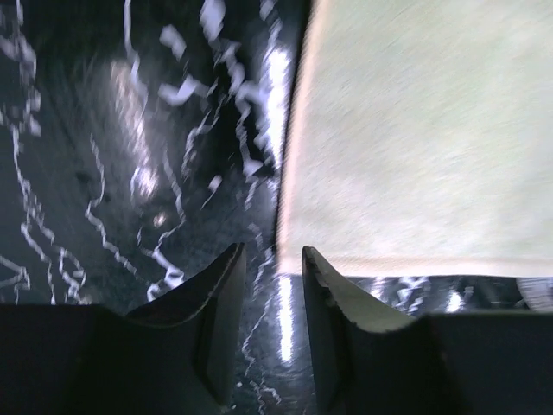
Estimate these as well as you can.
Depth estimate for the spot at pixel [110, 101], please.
149 mm.
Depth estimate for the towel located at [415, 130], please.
180 mm.
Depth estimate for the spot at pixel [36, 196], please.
164 mm.
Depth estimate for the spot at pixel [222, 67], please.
150 mm.
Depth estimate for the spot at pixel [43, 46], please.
135 mm.
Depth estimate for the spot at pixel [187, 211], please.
182 mm.
